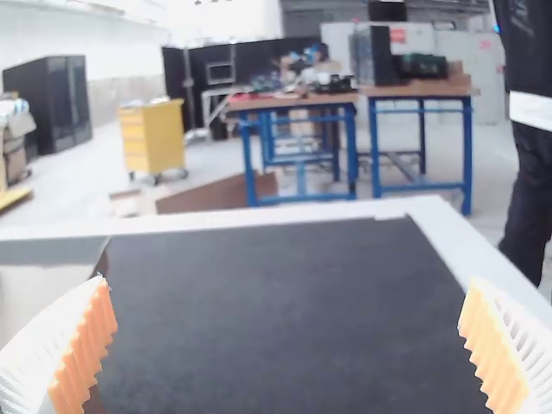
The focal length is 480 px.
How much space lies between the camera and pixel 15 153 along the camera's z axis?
577.7cm

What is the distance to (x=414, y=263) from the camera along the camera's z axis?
2.471ft

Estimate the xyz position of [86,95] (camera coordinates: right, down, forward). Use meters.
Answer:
(-3.511, -2.194, 7.613)

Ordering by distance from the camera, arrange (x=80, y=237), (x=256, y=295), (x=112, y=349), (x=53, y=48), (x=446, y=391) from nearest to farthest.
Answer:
(x=446, y=391)
(x=112, y=349)
(x=256, y=295)
(x=80, y=237)
(x=53, y=48)

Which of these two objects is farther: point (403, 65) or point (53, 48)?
point (53, 48)

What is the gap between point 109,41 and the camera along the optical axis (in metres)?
8.077

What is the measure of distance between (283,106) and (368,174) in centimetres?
185.8

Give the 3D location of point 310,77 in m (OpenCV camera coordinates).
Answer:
(0.200, -1.016, 3.318)

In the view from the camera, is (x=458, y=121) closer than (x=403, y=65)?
No

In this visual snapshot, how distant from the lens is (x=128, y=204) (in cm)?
405.9

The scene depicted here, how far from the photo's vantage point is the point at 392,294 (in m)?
0.659

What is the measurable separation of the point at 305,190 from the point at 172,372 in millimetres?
3658

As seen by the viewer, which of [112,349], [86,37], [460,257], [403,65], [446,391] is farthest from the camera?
[86,37]

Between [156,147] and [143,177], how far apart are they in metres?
0.529

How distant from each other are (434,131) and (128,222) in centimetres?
700.7

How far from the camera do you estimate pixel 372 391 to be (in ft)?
1.481

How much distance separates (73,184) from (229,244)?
511.8cm

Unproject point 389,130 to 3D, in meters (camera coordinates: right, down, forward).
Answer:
(1.545, -1.256, 6.650)

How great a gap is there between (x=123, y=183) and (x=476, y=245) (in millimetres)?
4798

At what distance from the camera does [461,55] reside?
746.3 cm

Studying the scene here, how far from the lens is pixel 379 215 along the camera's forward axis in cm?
101.2

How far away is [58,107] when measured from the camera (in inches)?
271.19

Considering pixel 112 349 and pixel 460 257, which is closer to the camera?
pixel 112 349
